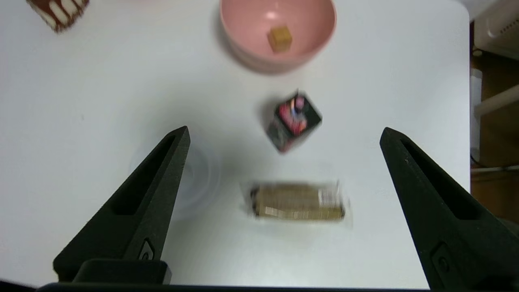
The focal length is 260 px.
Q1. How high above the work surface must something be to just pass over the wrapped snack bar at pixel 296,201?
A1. The top of the wrapped snack bar at pixel 296,201 is 36 millimetres above the work surface.

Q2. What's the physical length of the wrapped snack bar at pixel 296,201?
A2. The span of the wrapped snack bar at pixel 296,201 along its longest direction is 109 millimetres.

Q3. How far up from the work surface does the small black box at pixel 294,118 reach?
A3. In this pose, the height of the small black box at pixel 294,118 is 82 millimetres.

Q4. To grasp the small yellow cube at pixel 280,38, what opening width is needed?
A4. The small yellow cube at pixel 280,38 measures 34 millimetres across.

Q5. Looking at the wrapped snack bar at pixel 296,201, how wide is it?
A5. In reality, the wrapped snack bar at pixel 296,201 is 45 millimetres wide.

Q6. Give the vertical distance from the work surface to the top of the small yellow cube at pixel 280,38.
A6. The top of the small yellow cube at pixel 280,38 is 24 millimetres above the work surface.

